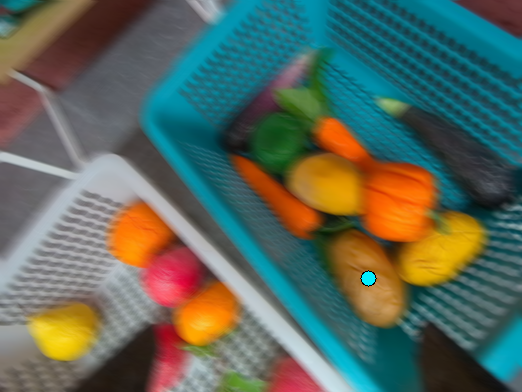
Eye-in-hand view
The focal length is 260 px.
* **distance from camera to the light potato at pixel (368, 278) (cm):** 22.8
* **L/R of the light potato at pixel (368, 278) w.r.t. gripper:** right
